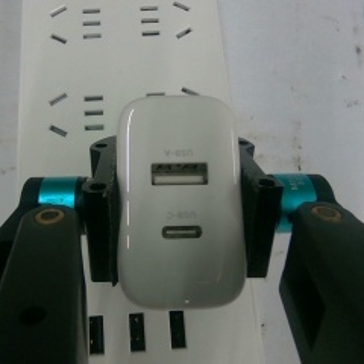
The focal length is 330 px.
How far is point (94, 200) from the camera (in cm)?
8.5
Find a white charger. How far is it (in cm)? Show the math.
Location: (179, 220)
Endpoints: (182, 96), (182, 308)
Apparent span = 308 − 96 = 212 px
Actual span ≈ 6.2 cm
Depth = focal length × actual span / apparent span = 330 × 6.2 / 212 = 9.7 cm
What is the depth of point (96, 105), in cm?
13.2
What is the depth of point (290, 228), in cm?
8.8
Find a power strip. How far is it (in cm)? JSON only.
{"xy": [125, 52], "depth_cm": 13.8}
